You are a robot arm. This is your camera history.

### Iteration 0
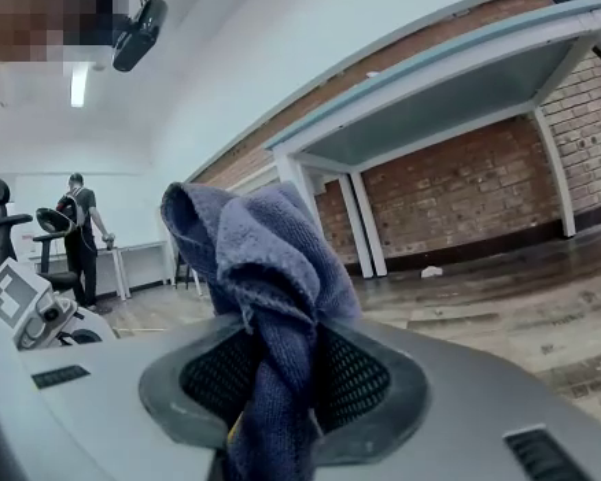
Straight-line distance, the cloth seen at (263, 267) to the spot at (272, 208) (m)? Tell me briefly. 0.029 meters or so.
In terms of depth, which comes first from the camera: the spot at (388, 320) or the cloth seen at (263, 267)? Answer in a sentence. That's the cloth seen at (263, 267).
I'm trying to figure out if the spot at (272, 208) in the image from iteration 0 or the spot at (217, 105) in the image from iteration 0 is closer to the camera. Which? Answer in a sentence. The spot at (272, 208) in the image from iteration 0 is closer to the camera.
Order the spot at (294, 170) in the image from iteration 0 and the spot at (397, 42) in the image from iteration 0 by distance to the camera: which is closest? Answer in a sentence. The spot at (294, 170) in the image from iteration 0 is nearer.

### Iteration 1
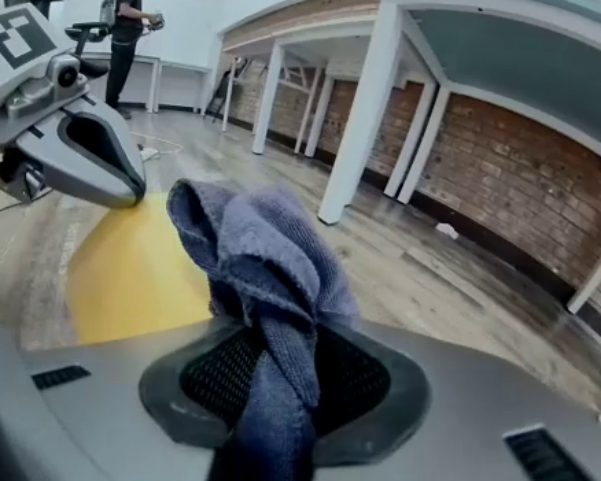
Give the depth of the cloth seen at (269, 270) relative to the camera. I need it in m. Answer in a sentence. It's roughly 0.091 meters from the lens.
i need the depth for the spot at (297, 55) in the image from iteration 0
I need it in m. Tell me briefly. About 1.222 meters.

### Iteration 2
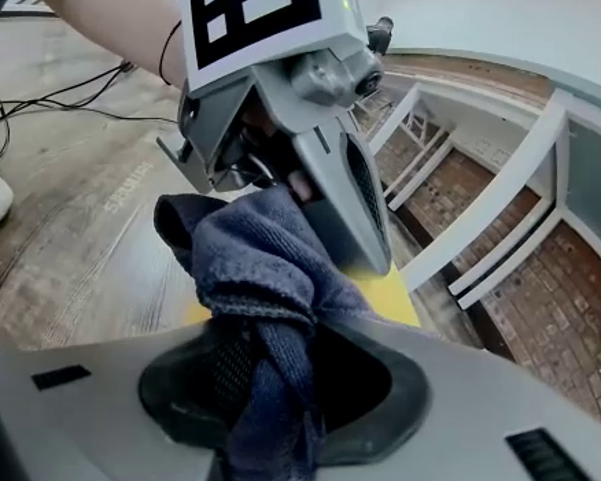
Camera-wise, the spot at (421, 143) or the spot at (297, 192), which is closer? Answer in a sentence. The spot at (297, 192) is closer.
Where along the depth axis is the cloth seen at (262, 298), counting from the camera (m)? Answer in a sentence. The camera is 0.090 meters from the cloth seen at (262, 298).
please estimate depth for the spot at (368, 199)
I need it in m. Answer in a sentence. I'd estimate 0.134 meters.

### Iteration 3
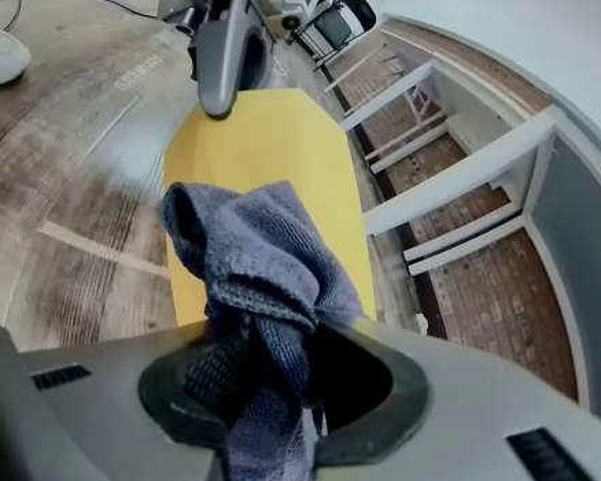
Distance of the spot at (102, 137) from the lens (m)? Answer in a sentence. The spot at (102, 137) sits about 0.184 meters away.
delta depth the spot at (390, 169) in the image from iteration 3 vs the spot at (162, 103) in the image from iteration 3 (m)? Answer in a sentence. It's 1.200 meters deeper.
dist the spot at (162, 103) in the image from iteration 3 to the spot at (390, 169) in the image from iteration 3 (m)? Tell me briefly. Roughly 1.558 meters.
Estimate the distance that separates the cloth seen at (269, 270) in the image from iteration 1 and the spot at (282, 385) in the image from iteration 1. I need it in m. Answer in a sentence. It's about 0.056 meters.
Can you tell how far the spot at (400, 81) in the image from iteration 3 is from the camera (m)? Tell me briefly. About 0.916 meters from the camera.
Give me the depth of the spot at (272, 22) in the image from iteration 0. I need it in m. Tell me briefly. Estimated at 1.259 meters.
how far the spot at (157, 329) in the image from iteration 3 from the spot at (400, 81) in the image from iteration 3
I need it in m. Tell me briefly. 1.428 meters
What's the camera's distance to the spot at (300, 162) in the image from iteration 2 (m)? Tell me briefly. Estimated at 0.081 meters.
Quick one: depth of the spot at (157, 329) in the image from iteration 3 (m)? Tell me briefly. About 0.190 meters from the camera.
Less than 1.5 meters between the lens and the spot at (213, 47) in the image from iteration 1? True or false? False.
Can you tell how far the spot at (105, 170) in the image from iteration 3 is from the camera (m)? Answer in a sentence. I'd say 0.183 meters.
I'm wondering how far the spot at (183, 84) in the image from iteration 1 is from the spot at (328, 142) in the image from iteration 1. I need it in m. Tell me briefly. Approximately 2.923 meters.
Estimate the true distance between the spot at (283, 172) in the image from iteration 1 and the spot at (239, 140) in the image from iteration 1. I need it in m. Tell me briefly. roughly 0.750 meters
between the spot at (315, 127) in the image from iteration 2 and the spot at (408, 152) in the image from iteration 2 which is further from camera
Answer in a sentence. That would be the spot at (408, 152) in the image from iteration 2.
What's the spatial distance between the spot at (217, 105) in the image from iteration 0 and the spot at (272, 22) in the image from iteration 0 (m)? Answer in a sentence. The distance is about 1.039 meters.
